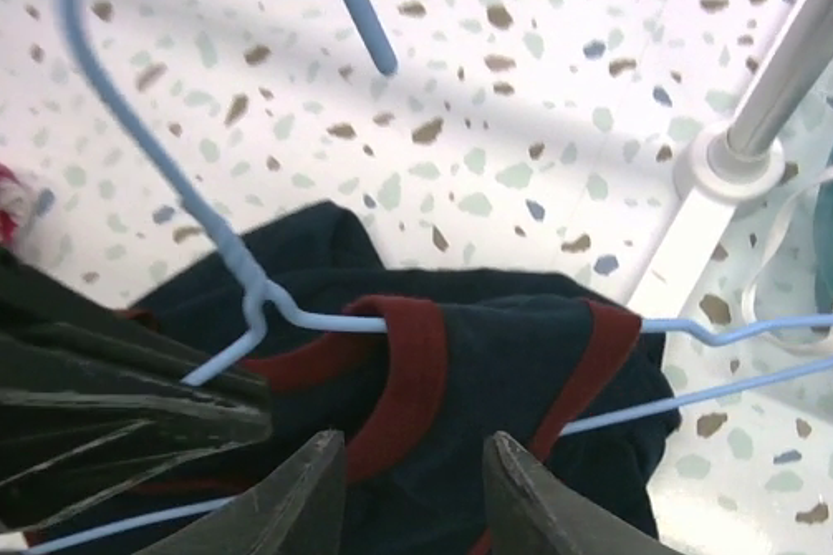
Prompt: Is the target, the rack pole at column 777, row 95, left or right of where the fingers are?
Response: right

Prompt: What is the projected distance from the fingertips to the rack pole at column 777, row 95 along the approach direction (cm)? Roughly is fine.
Response: approximately 23 centimetres

